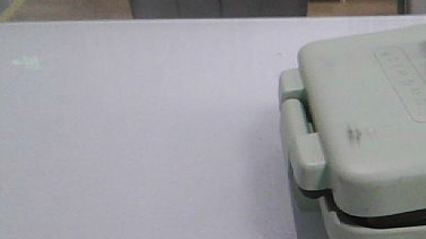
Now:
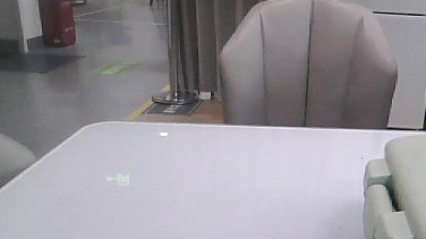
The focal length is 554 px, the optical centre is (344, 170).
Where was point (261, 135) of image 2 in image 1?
[169, 31]
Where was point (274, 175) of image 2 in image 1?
[187, 79]
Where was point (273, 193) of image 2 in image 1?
[188, 101]
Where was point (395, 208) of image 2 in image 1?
[311, 126]
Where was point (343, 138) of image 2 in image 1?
[259, 30]
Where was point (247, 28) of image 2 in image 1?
out of view
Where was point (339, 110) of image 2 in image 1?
out of view
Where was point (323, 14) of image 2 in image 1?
out of view
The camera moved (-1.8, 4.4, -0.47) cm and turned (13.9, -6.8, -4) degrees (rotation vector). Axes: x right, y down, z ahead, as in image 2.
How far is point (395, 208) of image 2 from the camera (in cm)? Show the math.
Same point in image 1: (311, 126)
Lens distortion: small
Corrected for the turn = (311, 126) rotated by (-13.9, 6.8, 4) degrees = (376, 261)
Disparity in y = 261 - 208 = 53 px
Pixels from centre = 261 - 170 = 91 px
Depth = (focal length * move down - pixels from centre * move ahead) / disparity = (554 * 4.4 - 91 * (-0.47)) / 53 = (2437.6 - (-42.77)) / 53 = 2480.37 / 53 = 46.8 cm
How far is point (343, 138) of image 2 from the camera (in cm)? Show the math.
Same point in image 1: (259, 30)
Lens distortion: small
Corrected for the turn = (259, 30) rotated by (-13.9, 6.8, 4) degrees = (332, 165)
Disparity in y = 165 - 138 = 27 px
Pixels from centre = 165 - 170 = -5 px
Depth = (focal length * move down - pixels from centre * move ahead) / disparity = (554 * 4.4 - (-5) * (-0.47)) / 27 = (2437.6 - 2.35) / 27 = 2435.25 / 27 = 90.2 cm
